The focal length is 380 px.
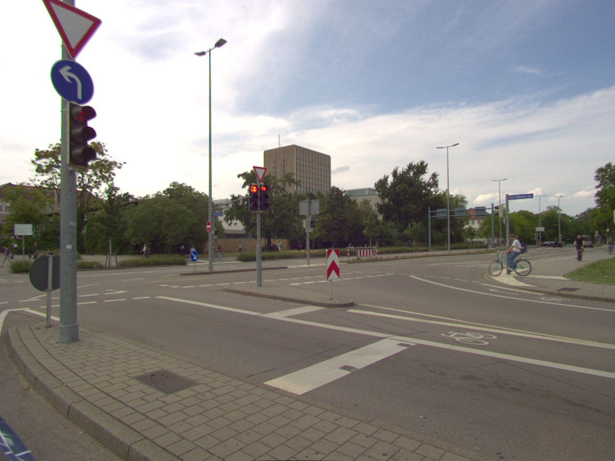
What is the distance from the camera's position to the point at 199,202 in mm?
39953

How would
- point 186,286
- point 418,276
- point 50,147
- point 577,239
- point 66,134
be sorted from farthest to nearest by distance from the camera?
point 50,147, point 577,239, point 418,276, point 186,286, point 66,134

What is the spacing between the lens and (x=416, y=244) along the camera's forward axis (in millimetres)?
80453

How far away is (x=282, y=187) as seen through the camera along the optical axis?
55.5 meters

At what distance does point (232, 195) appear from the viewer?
2013 inches

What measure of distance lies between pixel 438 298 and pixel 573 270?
1119cm

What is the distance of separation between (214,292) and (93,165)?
5277 cm

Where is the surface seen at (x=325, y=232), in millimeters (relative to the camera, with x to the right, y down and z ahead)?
(3179, 278, 67806)

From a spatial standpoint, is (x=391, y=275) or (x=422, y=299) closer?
(x=422, y=299)

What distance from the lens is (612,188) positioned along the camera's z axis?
5668 cm

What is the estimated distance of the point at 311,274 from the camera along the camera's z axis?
1931 centimetres

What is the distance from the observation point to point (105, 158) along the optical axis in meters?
54.6

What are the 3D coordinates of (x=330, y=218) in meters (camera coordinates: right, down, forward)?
(3.96, -1.97, 66.78)

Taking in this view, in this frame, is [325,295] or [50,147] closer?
[325,295]

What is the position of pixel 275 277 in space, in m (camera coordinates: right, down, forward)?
(-1.51, 2.12, 17.87)

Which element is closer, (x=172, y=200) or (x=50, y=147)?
(x=172, y=200)

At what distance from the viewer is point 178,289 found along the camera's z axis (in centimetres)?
1302

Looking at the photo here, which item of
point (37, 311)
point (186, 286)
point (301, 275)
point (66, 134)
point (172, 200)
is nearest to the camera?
point (66, 134)

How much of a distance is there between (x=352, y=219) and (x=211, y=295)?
225 feet

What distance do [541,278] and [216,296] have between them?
1318 centimetres

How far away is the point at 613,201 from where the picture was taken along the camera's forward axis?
56.8m

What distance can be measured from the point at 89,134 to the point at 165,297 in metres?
6.42

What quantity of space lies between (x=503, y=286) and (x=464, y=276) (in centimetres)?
258
